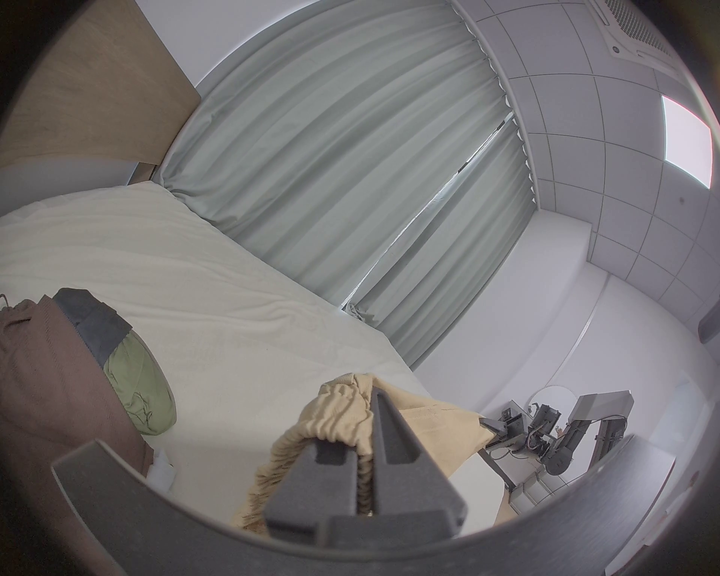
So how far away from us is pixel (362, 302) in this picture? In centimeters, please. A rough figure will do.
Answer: 153 centimeters
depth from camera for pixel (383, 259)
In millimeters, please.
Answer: 1401 millimeters
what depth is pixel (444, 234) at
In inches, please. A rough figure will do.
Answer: 57 inches
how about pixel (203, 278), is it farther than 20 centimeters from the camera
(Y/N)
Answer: Y
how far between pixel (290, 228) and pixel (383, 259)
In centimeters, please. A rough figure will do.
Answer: 68 centimeters
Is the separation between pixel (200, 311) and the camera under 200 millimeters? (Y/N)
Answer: N
